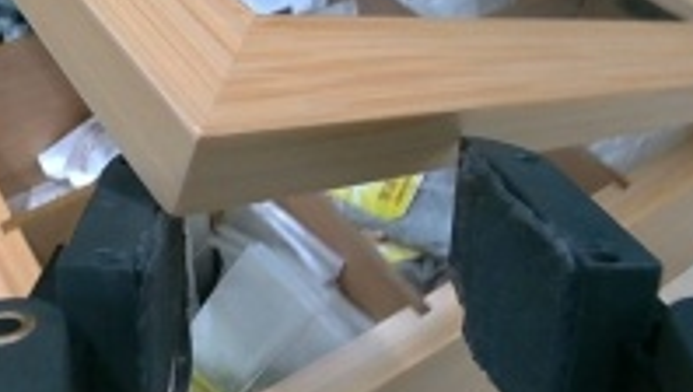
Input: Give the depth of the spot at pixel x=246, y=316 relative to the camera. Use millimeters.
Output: 187mm
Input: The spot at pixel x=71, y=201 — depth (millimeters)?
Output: 181mm
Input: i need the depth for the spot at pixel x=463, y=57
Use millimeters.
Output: 119mm
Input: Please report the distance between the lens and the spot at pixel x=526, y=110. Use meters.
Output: 0.115m
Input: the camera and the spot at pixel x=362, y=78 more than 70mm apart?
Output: yep
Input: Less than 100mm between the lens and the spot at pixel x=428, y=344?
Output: nope
